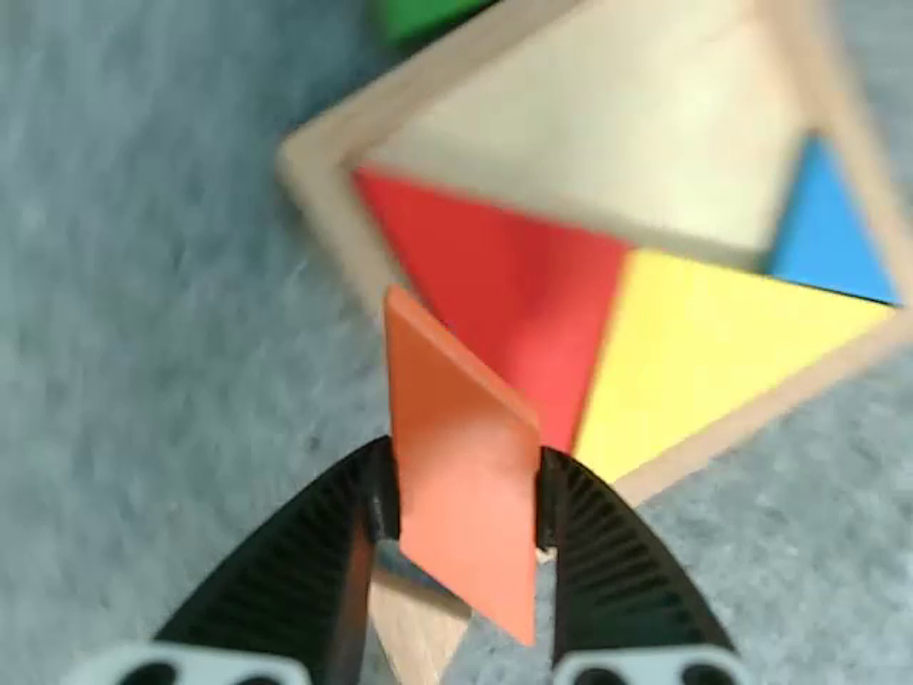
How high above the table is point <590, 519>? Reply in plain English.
Measured up from the table, point <590, 519> is at 2.5 in.
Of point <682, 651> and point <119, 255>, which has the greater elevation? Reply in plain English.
The one that's higher is point <682, 651>.
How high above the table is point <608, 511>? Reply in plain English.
Measured up from the table, point <608, 511> is at 2.5 in.
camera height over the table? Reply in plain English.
The camera is 6.3 in above the table.
